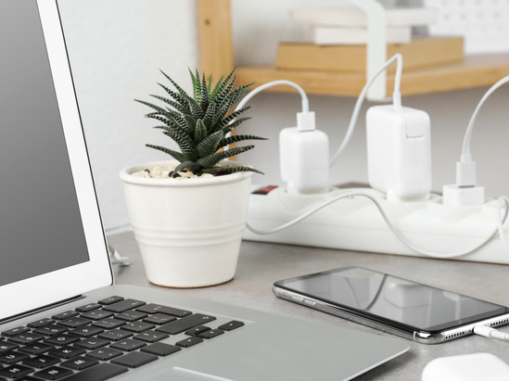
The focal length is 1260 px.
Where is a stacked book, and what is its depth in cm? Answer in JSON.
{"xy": [353, 39], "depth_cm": 113.7}
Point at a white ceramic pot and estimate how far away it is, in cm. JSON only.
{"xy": [187, 225], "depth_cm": 79.4}
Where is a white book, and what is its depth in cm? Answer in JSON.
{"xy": [361, 17], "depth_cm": 112.8}
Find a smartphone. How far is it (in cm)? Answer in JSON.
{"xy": [393, 304], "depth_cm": 74.7}
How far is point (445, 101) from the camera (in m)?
1.444
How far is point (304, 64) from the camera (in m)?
1.181
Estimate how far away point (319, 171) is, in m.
0.921
